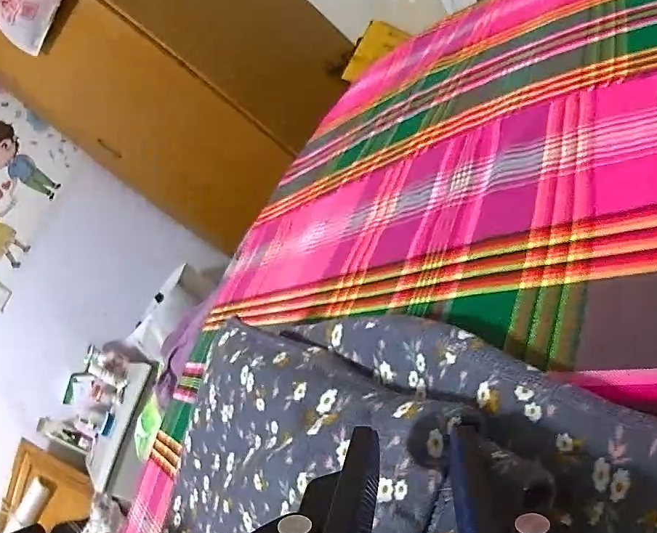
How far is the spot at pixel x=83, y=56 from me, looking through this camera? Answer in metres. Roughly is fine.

Depth: 1.06 m.

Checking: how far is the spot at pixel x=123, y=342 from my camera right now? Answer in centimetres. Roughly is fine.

Close to 159 cm.

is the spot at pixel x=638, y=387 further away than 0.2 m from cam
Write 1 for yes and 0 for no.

0

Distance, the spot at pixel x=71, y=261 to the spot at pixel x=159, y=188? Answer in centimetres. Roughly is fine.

Around 51 cm.

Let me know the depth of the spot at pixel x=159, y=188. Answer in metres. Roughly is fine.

1.42 m from the camera.

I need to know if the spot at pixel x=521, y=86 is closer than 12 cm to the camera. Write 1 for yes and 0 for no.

0

